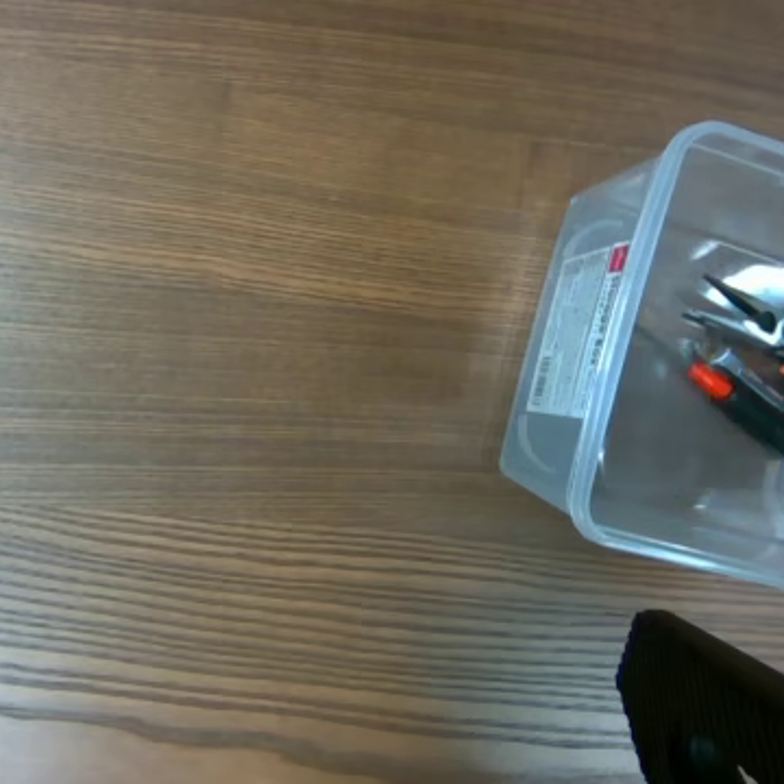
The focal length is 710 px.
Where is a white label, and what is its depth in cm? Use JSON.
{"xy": [589, 275], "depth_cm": 33.1}
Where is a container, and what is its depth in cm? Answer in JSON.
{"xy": [743, 210], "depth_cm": 37.2}
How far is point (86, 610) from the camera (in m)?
0.364
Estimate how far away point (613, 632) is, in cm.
41.5
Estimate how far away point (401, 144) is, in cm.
36.9
